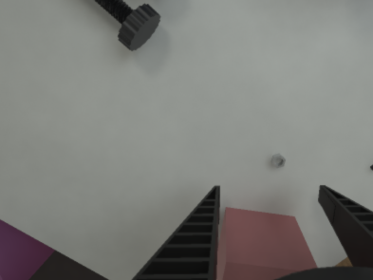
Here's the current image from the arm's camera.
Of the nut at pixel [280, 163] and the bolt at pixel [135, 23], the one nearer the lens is the bolt.
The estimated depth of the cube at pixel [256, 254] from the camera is 158 mm.
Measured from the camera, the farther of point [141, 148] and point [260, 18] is point [141, 148].
